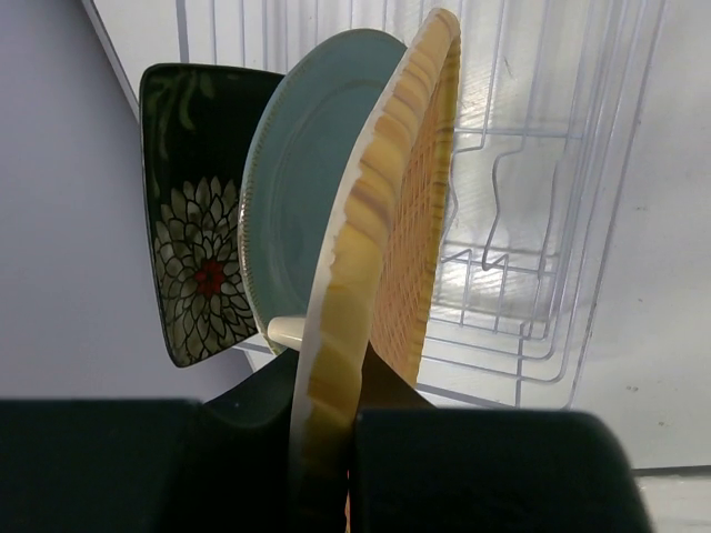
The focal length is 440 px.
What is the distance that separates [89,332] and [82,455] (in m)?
0.47

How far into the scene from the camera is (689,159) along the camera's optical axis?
0.32m

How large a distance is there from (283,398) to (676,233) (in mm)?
370

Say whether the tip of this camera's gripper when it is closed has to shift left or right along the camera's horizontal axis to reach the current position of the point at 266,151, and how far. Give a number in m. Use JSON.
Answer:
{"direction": "left", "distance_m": 0.038}

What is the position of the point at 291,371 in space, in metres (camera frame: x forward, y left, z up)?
(0.093, 0.013, -0.022)

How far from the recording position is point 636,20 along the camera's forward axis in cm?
30.4

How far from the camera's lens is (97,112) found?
19.69 inches

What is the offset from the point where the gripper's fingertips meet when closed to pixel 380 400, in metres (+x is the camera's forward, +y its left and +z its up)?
(-0.071, -0.011, -0.006)

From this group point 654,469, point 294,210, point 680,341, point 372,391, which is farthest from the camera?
point 654,469

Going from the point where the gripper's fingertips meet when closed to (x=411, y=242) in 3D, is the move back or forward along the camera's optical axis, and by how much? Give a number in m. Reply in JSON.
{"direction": "forward", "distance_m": 0.051}

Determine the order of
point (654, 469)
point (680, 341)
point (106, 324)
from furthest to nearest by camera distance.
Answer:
point (106, 324) > point (654, 469) > point (680, 341)

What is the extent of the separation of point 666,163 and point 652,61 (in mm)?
74

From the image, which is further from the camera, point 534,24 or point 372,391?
point 534,24

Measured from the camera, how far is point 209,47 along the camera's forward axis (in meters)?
0.43

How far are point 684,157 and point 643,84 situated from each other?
0.201 ft

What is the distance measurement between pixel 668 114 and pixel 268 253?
0.30m

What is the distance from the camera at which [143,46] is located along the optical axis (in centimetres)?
46.2

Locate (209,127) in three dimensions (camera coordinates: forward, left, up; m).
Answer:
(0.286, 0.095, 0.094)

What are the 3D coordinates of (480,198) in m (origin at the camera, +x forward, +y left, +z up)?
(0.380, -0.111, 0.062)

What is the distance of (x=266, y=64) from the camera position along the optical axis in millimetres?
417

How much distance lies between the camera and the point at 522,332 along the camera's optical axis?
0.40m

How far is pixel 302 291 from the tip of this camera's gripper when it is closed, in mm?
125

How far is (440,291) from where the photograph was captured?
1.378 feet

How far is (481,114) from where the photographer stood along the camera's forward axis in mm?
360

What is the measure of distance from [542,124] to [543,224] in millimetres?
82

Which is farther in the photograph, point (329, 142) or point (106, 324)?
point (106, 324)

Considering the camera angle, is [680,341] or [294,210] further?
[680,341]
